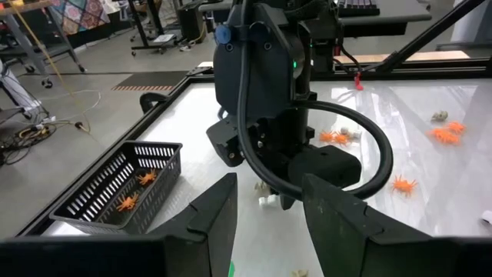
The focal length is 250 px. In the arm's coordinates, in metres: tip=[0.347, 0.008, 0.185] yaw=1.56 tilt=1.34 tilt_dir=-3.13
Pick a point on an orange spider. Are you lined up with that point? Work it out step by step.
Orange spider: pixel (402, 185)
Where the gripper would land, going straight down: below the image
Error right in the image ≈ 0.175 m
Error up in the image ≈ 0.161 m
Image right, in the arm's axes = (cos(yaw), sin(yaw)) = (cos(1.56), sin(1.56)) = (0.011, 1.000)
Image up, in the arm's axes = (-sin(yaw), cos(yaw)) = (-1.000, 0.011)
Move = error right × image right + error up × image up = 0.175 × (0.011, 1.000) + 0.161 × (-1.000, 0.011) = (-0.159, 0.177) m
New position = tip + move = (0.347, 0.008) + (-0.159, 0.177) = (0.188, 0.185) m
Distance to move = √((-0.159)² + 0.177²) = 0.238 m
Lined up (within 0.02 m)? 0.238 ≥ 0.02, so no
